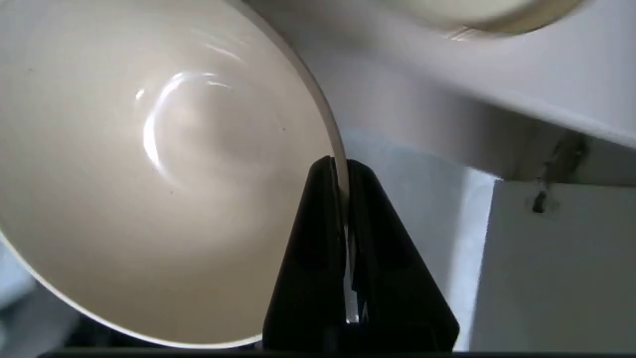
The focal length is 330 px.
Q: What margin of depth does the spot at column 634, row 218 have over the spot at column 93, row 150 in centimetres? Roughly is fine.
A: 11 centimetres
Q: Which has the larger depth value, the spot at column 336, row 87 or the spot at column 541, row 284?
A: the spot at column 336, row 87
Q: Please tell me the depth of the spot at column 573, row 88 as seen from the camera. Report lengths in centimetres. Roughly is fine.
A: 19 centimetres
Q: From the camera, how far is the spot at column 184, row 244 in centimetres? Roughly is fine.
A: 18 centimetres
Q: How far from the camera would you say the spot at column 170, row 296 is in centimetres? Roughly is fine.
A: 16 centimetres
